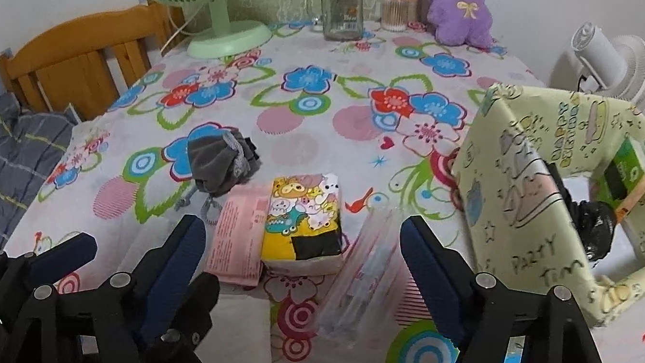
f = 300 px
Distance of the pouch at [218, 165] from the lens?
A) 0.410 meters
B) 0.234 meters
B) 0.234 meters
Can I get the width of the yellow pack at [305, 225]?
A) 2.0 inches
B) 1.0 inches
A) 2.0 inches
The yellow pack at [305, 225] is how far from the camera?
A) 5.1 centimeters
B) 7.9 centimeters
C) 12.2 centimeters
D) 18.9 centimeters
D) 18.9 centimeters
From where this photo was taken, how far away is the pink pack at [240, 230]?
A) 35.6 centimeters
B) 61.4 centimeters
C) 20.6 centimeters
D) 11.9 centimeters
C) 20.6 centimeters
